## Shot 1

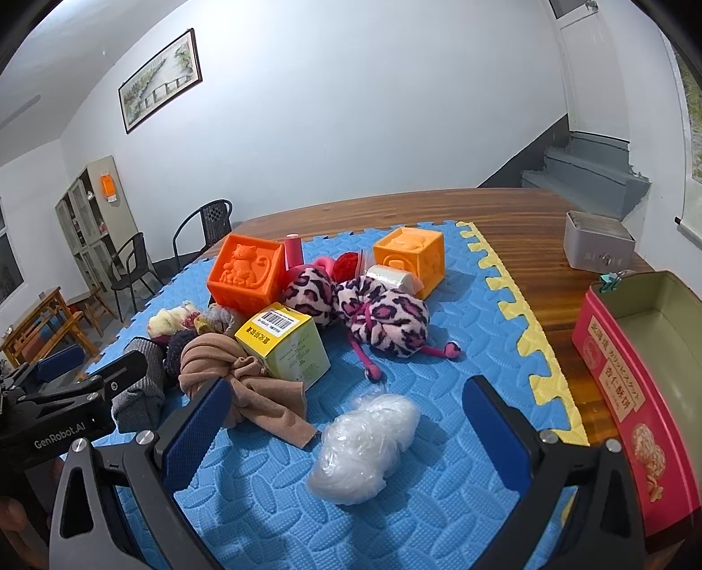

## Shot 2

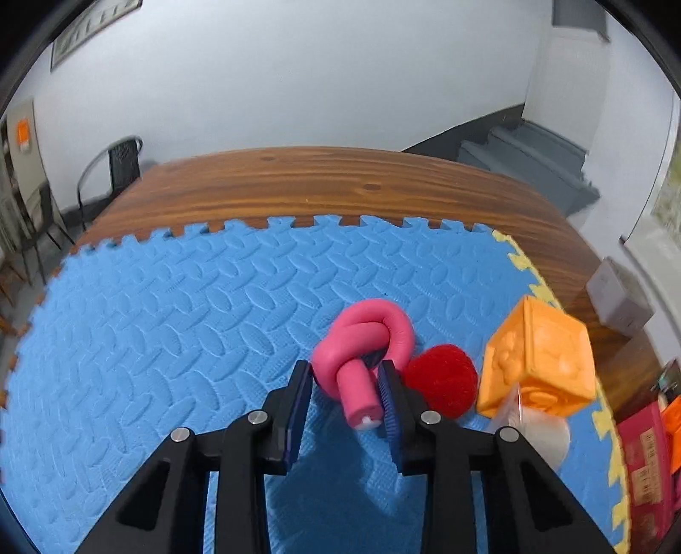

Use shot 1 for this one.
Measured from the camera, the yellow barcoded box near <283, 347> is seventeen centimetres away.
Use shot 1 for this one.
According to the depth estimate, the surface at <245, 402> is sixteen centimetres from the camera.
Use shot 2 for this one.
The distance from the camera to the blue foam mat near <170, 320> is fifteen centimetres.
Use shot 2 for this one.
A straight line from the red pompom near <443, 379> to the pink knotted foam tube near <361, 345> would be four centimetres long.
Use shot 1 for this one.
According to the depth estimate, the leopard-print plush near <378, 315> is twenty centimetres from the camera.
